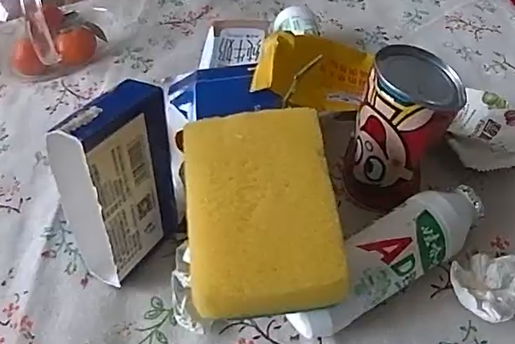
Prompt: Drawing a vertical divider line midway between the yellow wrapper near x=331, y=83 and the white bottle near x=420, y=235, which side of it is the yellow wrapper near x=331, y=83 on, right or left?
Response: Left

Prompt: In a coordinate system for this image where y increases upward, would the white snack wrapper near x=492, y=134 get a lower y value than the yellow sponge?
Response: No

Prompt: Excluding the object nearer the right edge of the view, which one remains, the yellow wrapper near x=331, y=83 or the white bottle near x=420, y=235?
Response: The yellow wrapper

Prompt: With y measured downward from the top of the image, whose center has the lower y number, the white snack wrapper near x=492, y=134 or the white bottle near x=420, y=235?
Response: The white snack wrapper

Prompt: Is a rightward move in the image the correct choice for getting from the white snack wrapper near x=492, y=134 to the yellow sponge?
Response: No

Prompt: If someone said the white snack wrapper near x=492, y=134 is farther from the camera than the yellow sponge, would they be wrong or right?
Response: Right

